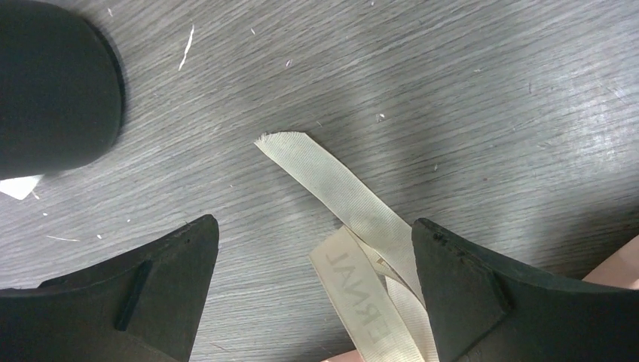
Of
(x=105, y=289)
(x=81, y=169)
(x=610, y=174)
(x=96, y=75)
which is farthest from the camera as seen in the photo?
(x=81, y=169)

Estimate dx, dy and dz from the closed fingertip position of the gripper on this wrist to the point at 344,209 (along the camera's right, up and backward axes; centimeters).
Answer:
(1.6, 0.4, -2.2)

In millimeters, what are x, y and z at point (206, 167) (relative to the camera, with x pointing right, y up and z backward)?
(-67, 9, -194)

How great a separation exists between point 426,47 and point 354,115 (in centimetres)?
4.3

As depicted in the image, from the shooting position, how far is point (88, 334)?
0.066 m

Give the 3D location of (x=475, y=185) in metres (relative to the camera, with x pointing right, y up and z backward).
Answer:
(0.072, -0.001, -0.150)

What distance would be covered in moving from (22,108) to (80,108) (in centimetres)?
2.5

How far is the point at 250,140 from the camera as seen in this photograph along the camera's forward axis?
0.180 m

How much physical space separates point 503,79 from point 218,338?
0.766 feet

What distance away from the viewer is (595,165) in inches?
5.25

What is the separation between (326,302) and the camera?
7.57 inches

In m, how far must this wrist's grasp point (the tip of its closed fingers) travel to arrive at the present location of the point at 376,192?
0.038

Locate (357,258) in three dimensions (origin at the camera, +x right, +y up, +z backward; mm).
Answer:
(17, -34, -148)

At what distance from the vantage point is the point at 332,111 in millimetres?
162

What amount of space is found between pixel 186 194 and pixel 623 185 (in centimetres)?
22.0

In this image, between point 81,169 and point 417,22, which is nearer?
point 417,22

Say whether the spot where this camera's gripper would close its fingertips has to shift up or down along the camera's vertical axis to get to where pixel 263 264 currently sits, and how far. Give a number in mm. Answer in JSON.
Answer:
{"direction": "down", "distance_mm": 32}

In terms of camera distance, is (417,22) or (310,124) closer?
(417,22)

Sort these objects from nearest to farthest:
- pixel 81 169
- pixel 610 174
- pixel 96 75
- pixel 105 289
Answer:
pixel 105 289 < pixel 610 174 < pixel 96 75 < pixel 81 169

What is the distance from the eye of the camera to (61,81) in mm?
159

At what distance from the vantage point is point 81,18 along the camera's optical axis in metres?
0.194

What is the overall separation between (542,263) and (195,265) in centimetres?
15.3

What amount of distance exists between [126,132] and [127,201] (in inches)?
1.92

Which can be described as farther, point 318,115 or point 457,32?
point 318,115

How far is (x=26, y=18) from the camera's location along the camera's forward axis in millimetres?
155

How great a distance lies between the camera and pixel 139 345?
84 mm

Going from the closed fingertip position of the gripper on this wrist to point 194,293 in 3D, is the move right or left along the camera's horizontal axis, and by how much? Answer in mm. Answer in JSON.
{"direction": "left", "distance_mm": 44}
